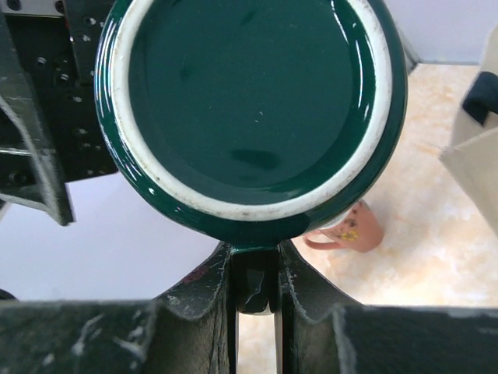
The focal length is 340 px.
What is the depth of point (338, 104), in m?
0.094
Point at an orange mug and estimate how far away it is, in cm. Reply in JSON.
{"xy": [355, 231], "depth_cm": 48.5}
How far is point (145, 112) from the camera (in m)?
0.095
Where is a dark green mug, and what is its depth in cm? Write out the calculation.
Position in the image: (251, 89)
Edges: (101, 125), (401, 125)
Apparent size = 401 - 101 = 300 px
Real size ≈ 8.2 cm
Depth = focal length · real size / apparent size = 340 · 8.2 / 300 = 9.3 cm
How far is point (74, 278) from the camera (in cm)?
70.2
